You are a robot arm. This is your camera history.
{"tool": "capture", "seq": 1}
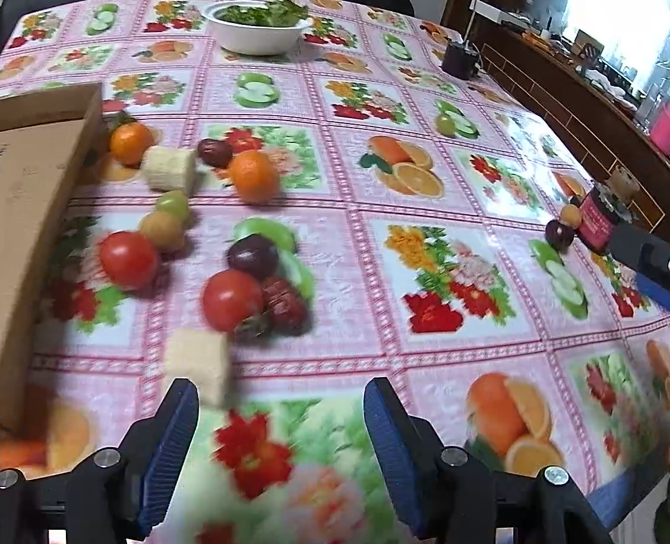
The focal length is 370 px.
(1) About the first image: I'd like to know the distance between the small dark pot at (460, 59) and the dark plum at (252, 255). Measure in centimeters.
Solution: Estimated: 55.4 cm.
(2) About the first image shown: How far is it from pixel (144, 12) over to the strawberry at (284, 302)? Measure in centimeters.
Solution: 55.5 cm
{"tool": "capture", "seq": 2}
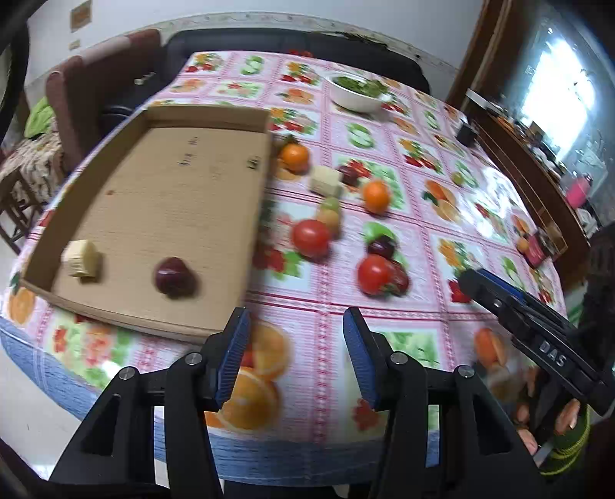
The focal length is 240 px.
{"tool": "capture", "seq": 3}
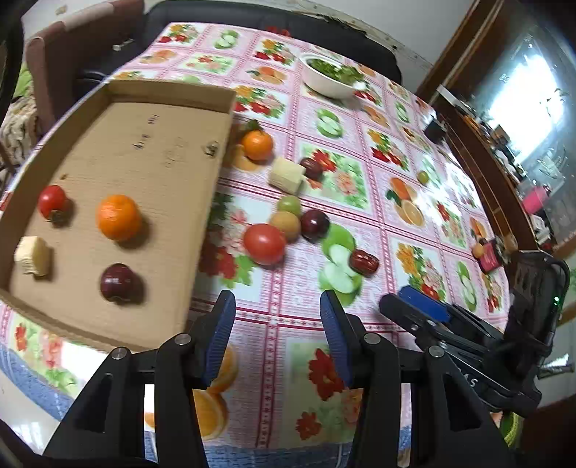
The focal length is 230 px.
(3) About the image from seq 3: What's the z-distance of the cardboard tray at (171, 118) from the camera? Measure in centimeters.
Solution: 22.8 cm, roughly.
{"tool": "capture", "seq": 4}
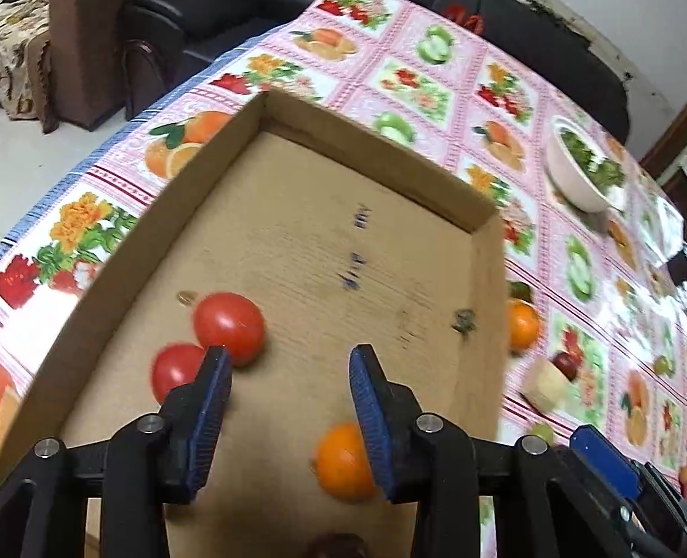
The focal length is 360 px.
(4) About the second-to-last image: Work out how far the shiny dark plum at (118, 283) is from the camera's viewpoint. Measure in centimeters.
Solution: It's about 11.4 cm away.
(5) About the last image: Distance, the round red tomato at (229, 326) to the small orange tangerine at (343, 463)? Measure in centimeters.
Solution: Best guess: 7.8 cm.
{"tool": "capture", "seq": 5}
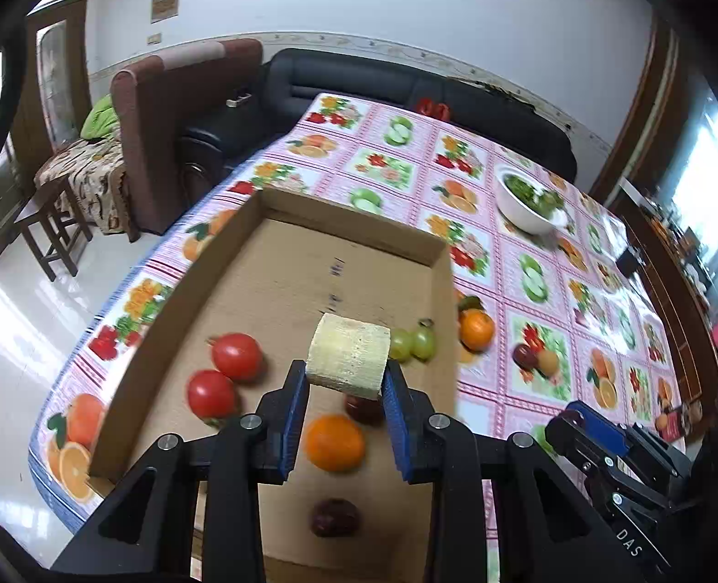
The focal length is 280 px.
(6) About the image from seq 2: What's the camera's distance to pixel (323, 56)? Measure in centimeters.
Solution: 107.5 cm, roughly.
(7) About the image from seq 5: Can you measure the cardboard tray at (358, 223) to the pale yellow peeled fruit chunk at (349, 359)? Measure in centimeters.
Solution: Roughly 19.4 cm in a straight line.
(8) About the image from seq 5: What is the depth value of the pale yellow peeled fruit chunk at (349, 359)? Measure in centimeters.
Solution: It's 10.7 cm away.
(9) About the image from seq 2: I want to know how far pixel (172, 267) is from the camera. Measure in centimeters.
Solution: Maybe 15.2 cm.
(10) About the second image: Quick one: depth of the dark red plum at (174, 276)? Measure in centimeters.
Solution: The depth is 15.0 cm.
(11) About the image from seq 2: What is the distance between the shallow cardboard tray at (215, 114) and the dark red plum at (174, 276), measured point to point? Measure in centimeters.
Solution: Looks like 25.5 cm.
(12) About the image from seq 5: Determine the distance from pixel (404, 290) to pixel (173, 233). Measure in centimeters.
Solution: roughly 25.1 cm
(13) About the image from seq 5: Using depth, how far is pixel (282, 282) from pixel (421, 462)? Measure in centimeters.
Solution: Around 20.2 cm.
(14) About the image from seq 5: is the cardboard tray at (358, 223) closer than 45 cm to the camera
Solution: yes
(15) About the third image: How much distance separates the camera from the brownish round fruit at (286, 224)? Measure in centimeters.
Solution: The camera is 18.7 cm from the brownish round fruit at (286, 224).
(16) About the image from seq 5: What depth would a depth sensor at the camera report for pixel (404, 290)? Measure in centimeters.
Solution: Depth: 26.5 cm.
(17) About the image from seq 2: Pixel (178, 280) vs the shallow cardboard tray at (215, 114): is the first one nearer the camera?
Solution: yes
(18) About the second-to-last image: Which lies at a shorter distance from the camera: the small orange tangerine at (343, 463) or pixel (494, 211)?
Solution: Going with the small orange tangerine at (343, 463).
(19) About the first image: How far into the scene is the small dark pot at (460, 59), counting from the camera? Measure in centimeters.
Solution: Around 52.2 cm.
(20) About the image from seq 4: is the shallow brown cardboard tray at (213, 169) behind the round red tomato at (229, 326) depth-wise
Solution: yes
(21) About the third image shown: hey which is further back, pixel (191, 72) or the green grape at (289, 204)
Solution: The more distant is pixel (191, 72).
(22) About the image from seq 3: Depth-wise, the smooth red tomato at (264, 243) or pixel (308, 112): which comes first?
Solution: That would be the smooth red tomato at (264, 243).
